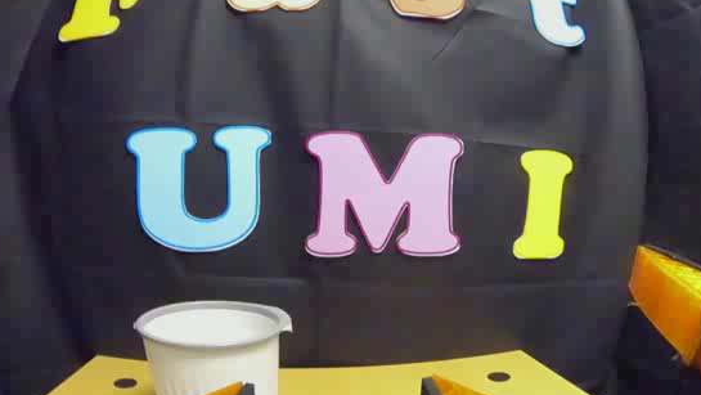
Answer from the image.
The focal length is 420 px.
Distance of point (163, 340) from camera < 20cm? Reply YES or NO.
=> NO
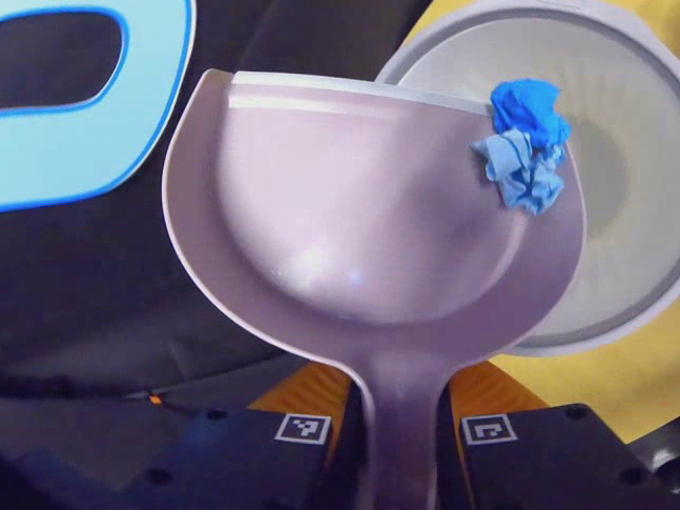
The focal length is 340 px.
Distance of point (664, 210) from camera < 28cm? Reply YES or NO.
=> YES
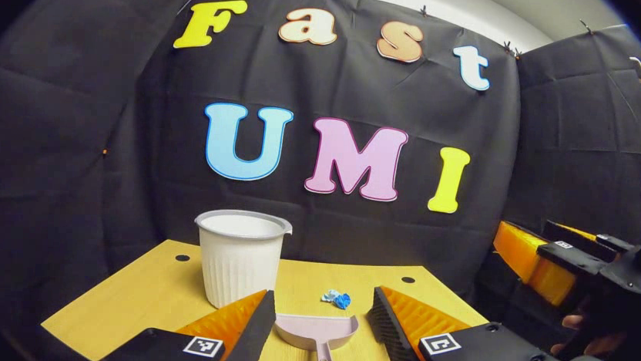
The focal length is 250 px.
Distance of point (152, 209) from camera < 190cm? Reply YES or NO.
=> YES
